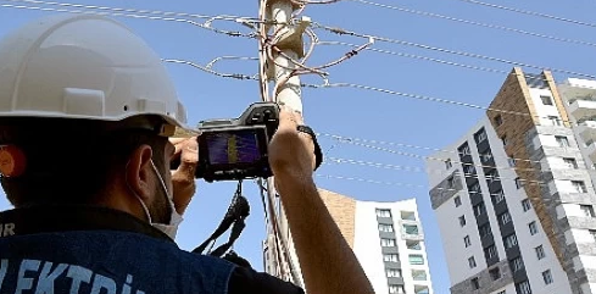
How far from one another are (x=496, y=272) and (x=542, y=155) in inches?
388

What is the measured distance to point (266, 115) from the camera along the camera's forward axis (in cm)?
162

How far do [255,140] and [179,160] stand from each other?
8.7 inches

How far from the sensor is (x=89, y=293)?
2.79 feet

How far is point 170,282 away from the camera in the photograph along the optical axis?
88 centimetres

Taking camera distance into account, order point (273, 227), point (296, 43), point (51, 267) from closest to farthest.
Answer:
point (51, 267)
point (273, 227)
point (296, 43)

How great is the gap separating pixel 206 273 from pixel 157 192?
246 mm

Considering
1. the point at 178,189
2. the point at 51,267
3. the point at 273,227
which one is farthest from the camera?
the point at 273,227

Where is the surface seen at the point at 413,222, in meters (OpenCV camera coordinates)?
(13.14, 8.62, 72.24)

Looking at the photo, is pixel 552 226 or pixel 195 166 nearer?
pixel 195 166

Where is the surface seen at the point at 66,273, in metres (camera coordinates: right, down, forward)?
(-0.33, 0.18, 0.87)

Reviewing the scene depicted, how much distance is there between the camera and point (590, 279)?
42.4 metres

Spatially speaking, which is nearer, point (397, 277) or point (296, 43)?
point (296, 43)

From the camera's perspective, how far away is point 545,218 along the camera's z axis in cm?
4611

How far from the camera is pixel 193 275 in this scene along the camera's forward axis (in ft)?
2.93

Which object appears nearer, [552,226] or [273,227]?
[273,227]

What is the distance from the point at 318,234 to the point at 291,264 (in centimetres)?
218

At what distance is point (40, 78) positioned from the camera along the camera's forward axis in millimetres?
1086

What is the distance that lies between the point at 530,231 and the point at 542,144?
21.6 ft

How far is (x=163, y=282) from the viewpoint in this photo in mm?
879

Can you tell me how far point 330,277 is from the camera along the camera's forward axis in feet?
3.49

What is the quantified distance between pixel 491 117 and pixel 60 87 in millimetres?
55609

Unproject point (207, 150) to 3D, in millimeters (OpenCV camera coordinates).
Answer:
(-233, 10, 1585)
